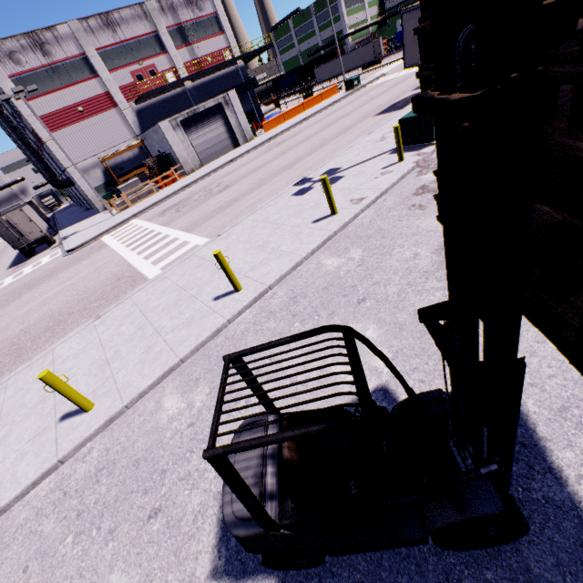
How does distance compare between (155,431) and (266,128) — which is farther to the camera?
(266,128)

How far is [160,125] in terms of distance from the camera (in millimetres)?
26484

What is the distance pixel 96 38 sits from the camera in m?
28.4

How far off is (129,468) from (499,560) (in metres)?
4.95

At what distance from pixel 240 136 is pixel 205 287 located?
2869 centimetres

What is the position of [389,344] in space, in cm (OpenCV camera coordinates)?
(158, 86, 471)

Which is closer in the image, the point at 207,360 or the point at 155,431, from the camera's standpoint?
the point at 155,431

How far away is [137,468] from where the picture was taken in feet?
15.3

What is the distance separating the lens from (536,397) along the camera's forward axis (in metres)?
3.39

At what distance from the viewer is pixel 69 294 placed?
44.8 feet

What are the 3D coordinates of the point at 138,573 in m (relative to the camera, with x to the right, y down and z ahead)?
(-1.83, 3.38, 3.49)

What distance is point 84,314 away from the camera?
36.1ft

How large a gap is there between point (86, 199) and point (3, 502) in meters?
40.8

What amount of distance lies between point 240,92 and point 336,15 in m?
49.8

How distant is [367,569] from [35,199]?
343ft

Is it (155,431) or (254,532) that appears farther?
(155,431)

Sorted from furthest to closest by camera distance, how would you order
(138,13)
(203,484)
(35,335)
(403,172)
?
(138,13)
(35,335)
(403,172)
(203,484)

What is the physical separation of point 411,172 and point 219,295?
7.48 metres

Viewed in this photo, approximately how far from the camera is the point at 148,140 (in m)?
31.1

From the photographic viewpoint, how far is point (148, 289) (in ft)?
32.4

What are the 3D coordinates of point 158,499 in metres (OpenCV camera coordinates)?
(-1.87, 2.94, 4.12)

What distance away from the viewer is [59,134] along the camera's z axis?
28469 mm

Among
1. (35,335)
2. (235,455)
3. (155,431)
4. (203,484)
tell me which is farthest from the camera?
(35,335)
